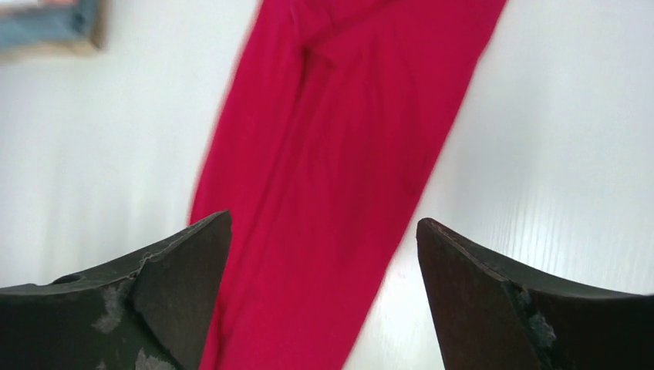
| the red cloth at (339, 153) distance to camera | 0.310 m |
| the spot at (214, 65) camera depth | 0.359 m |
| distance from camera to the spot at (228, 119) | 0.345 m |
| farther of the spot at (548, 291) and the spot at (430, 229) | the spot at (430, 229) |
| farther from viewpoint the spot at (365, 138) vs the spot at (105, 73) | the spot at (105, 73) |
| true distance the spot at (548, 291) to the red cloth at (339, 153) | 0.251 m |
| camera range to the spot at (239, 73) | 0.344 m |
